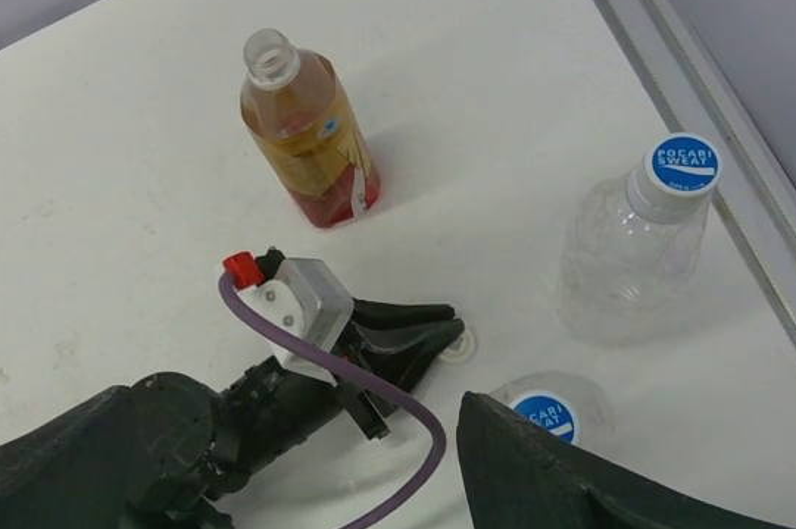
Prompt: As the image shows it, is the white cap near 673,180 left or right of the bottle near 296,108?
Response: right

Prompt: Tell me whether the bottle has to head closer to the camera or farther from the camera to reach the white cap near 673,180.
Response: closer

